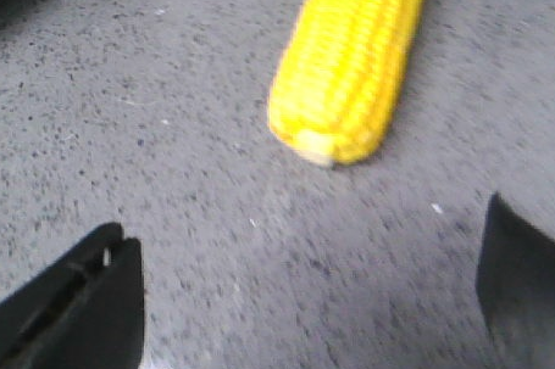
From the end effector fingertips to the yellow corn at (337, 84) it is 13 cm.
